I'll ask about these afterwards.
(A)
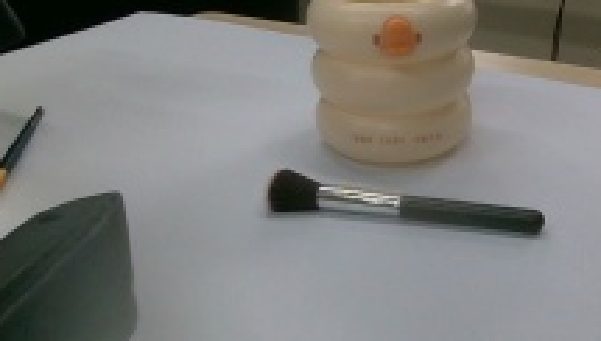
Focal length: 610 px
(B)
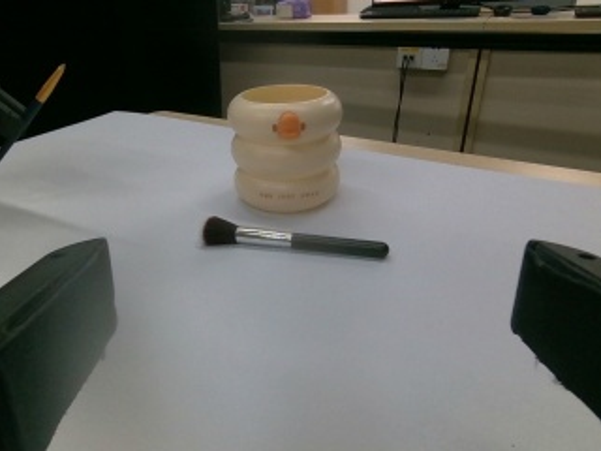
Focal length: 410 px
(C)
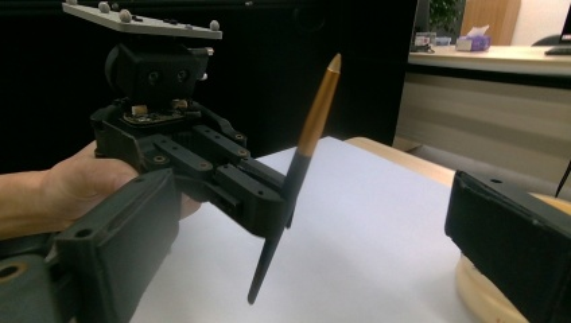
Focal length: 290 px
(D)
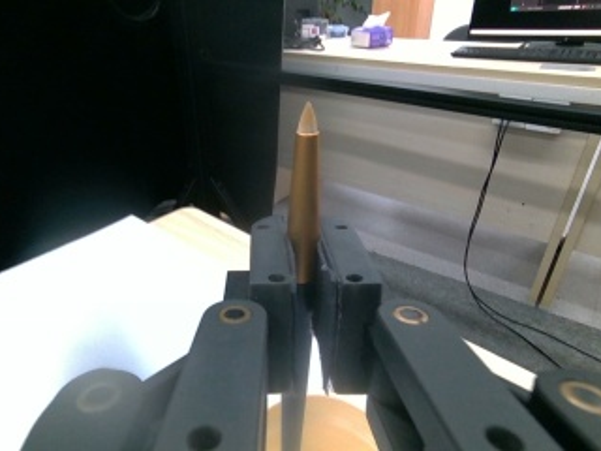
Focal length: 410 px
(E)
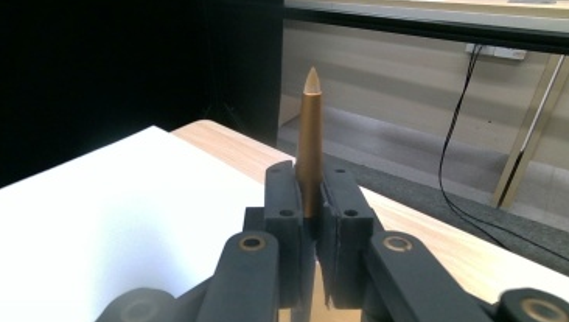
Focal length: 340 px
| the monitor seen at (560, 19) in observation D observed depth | 137.0 centimetres |
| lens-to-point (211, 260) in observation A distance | 30.8 centimetres |
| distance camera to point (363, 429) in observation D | 22.3 centimetres |
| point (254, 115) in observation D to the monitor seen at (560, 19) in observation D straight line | 102.3 centimetres |
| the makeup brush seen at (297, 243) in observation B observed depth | 32.0 centimetres |
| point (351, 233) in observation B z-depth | 34.6 centimetres |
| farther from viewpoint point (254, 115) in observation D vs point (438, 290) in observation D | Point (438, 290) in observation D |
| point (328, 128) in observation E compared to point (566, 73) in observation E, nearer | Point (566, 73) in observation E |
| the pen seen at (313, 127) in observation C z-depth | 11.6 centimetres |
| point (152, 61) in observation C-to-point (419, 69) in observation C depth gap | 106.2 centimetres |
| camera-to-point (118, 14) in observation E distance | 111.2 centimetres |
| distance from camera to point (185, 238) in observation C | 39.5 centimetres |
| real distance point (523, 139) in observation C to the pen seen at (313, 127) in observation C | 156.4 centimetres |
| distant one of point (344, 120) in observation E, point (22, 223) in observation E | Point (344, 120) in observation E |
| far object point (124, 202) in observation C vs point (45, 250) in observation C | Point (45, 250) in observation C |
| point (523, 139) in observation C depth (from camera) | 128.1 centimetres |
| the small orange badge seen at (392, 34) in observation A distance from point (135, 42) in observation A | 40.4 centimetres |
